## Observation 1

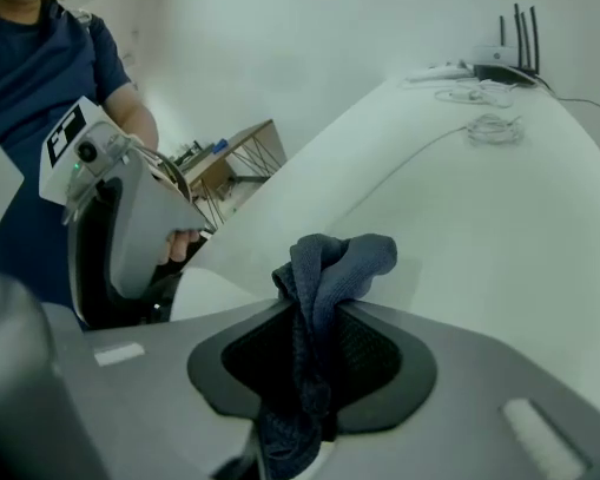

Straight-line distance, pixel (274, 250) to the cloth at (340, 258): 0.137 metres.
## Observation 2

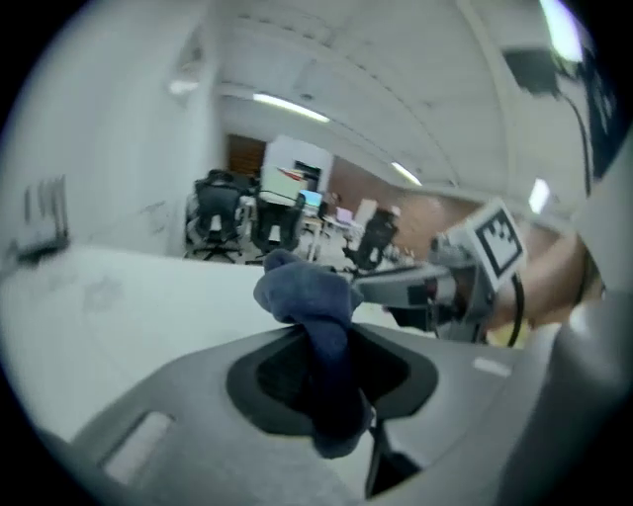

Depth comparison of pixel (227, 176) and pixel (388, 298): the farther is pixel (227, 176).
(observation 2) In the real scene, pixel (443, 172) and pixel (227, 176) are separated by 4.639 metres, point to point.
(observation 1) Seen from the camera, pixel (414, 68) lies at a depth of 0.437 metres.
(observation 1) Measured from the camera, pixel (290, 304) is 0.097 metres away.
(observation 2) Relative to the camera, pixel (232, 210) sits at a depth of 1.468 metres.
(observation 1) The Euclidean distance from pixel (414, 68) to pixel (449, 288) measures 0.875 metres.
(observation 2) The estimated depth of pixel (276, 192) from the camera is 1.197 metres.
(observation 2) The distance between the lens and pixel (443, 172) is 2.975 metres.
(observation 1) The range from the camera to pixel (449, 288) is 0.111 metres.
